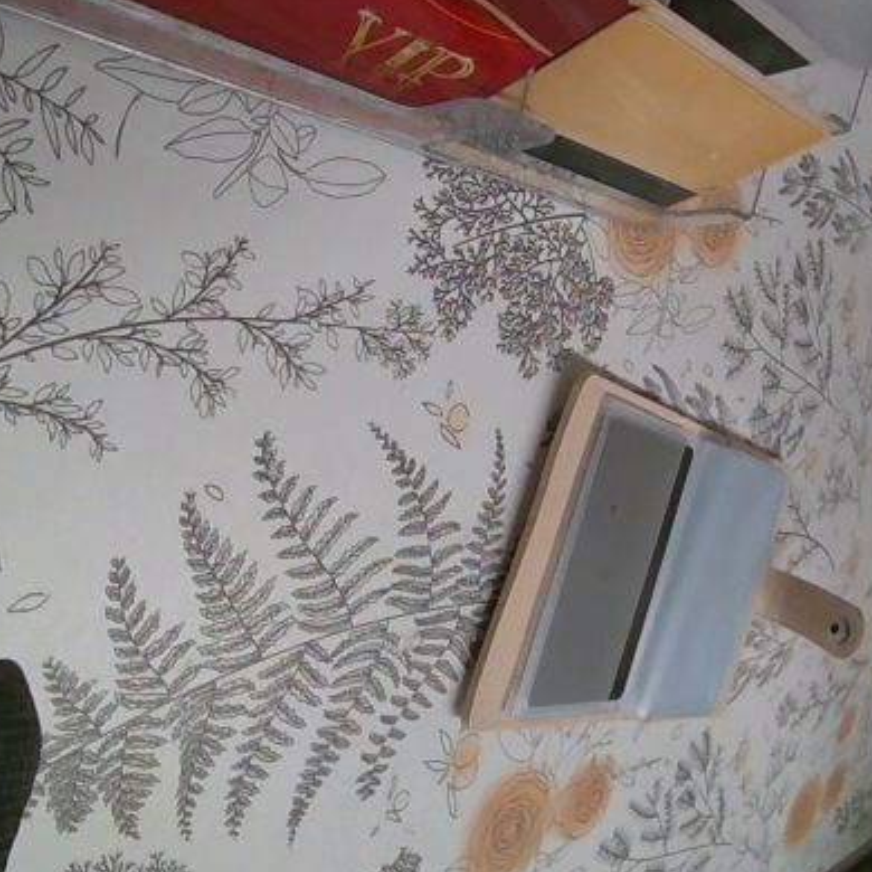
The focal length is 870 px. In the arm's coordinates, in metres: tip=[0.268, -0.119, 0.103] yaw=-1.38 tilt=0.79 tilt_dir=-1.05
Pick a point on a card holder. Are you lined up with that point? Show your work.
Card holder: pixel (642, 560)
Spot straight below the gripper: (102, 496)
Error right in the picture ≈ 0.160 m
Error up in the picture ≈ -0.061 m
Picture right, in the arm's axes = (cos(yaw), sin(yaw)) = (cos(-1.38), sin(-1.38)) = (0.190, -0.982)
Picture up, in the arm's axes = (-sin(yaw), cos(yaw)) = (0.982, 0.190)
Move = error right * picture right + error up * picture up = 0.160 * (0.190, -0.982) + (-0.061) * (0.982, 0.190) = (-0.030, -0.169) m
Target = tip + move = (0.268, -0.119) + (-0.030, -0.169) = (0.238, -0.288) m
Distance to move = sqrt((-0.030)^2 + (-0.169)^2) = 0.172 m
Lined up (within 0.02 m)? 0.172 >= 0.02, so no
